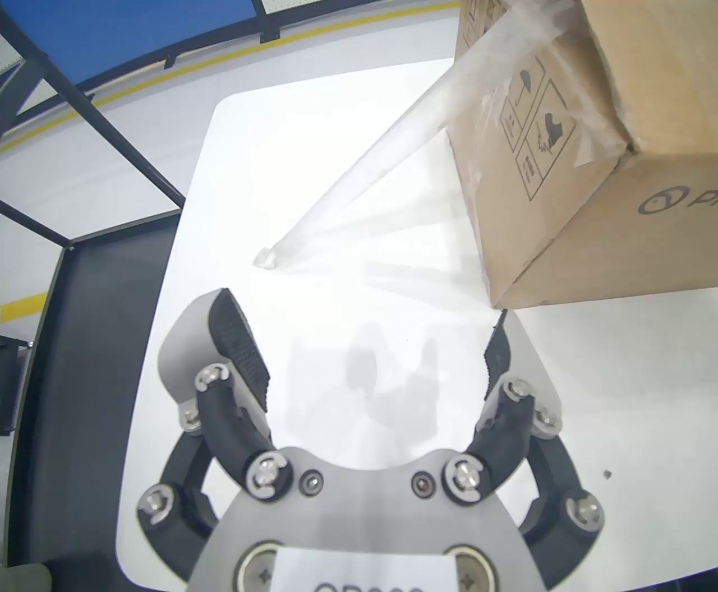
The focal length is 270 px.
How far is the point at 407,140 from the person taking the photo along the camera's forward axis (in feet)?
0.56

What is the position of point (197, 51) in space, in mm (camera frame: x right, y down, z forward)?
(-1129, -1644, 1666)

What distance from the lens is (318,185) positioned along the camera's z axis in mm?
312

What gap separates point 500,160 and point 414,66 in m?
0.31

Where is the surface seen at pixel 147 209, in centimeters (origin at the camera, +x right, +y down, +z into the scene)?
(-100.2, -40.0, 118.7)

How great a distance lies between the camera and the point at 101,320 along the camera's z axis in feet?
1.68

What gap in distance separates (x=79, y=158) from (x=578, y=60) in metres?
2.27

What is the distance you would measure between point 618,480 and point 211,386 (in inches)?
10.25

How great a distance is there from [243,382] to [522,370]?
95 mm

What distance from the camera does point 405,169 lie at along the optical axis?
0.30 meters

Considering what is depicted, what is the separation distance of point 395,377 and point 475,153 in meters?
0.20

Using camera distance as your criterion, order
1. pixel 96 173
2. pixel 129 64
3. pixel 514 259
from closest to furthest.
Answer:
pixel 514 259 → pixel 96 173 → pixel 129 64

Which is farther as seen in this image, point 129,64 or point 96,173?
point 129,64

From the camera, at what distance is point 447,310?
233 millimetres

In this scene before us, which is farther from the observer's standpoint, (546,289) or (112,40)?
(112,40)

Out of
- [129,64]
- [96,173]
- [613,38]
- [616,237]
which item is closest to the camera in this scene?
[613,38]

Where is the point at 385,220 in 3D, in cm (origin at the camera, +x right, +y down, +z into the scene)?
(2.2, -7.9, 27.9)

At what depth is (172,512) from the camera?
61 millimetres

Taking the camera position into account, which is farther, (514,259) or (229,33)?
(229,33)

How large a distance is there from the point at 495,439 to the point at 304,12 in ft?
7.92

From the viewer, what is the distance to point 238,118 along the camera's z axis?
38.2 centimetres

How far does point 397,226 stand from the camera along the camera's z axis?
27.3 centimetres

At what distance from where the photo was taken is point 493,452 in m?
0.07
